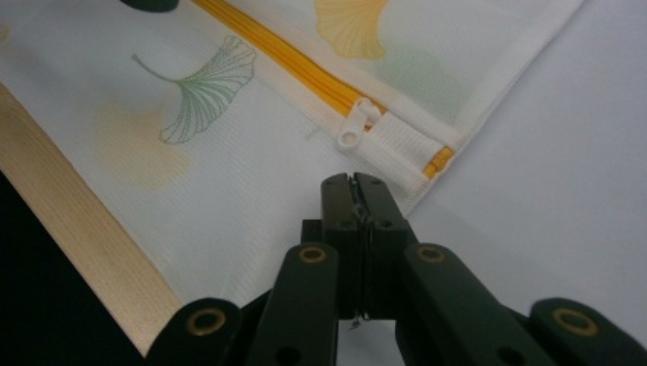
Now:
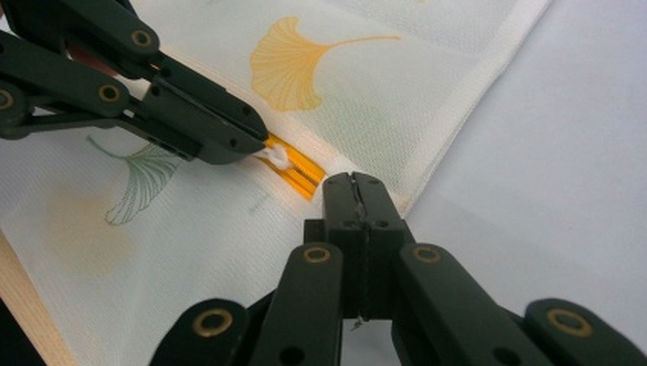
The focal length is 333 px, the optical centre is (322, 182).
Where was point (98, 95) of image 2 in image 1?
moved
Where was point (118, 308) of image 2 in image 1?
[169, 222]
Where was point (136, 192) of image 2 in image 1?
[192, 115]
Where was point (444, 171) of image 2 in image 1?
[499, 116]
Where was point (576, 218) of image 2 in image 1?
[618, 166]
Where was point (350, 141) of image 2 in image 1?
[410, 82]
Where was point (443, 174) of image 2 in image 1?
[497, 119]
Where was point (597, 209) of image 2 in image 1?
[638, 159]
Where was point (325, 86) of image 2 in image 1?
[387, 33]
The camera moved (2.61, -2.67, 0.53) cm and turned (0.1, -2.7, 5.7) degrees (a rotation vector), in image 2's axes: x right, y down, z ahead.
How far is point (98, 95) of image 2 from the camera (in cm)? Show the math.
Same point in image 1: it moved, so can't triangulate
Depth by eye ≈ 8.7 cm
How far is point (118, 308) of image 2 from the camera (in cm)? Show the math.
Same point in image 1: (169, 222)
Lens distortion: small
Without the rotation = (169, 222) rotated by (-0.1, 2.7, -5.7) degrees = (192, 236)
Disparity in x = 192 - 118 = 74 px
Pixels from centre = 192 - 322 = -130 px
Depth = (focal length * move right - pixels from centre * move ahead) / disparity = (333 * 2.61 - (-130) * 0.53) / 74 = (869.13 - (-68.9)) / 74 = 938.03 / 74 = 12.7 cm
